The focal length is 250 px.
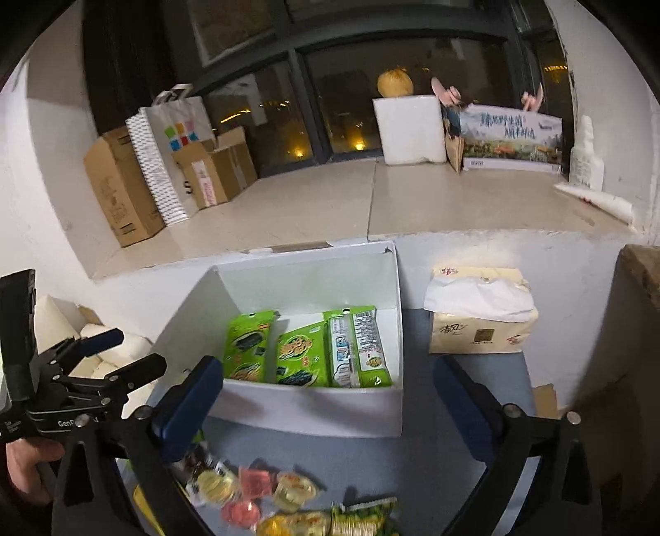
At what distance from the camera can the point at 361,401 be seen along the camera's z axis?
174 mm

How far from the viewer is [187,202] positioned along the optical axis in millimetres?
668

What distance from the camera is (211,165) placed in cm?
61.0

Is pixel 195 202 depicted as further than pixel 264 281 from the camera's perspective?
Yes

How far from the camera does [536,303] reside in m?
0.31

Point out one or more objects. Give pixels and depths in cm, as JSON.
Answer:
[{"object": "landscape-printed box", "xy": [512, 138], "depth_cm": 38.8}, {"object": "tissue pack", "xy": [481, 330], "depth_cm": 24.9}]

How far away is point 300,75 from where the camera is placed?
58.3 cm

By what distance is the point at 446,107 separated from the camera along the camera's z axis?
43.8cm

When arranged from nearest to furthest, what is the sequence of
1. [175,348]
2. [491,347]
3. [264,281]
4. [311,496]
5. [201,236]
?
1. [311,496]
2. [491,347]
3. [175,348]
4. [264,281]
5. [201,236]

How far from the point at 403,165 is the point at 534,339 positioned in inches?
19.55

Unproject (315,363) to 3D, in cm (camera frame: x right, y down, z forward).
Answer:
(-1.3, 9.9, 31.2)

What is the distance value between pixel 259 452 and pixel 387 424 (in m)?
0.16

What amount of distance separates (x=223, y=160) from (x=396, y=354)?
0.69 meters

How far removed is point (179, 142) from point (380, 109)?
61.0 centimetres

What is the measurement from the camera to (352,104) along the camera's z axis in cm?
64.5

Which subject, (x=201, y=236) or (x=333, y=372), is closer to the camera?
(x=333, y=372)

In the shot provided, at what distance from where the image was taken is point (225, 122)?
740 mm

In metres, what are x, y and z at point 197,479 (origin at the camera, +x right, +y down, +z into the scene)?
(-0.154, 0.234, 0.208)
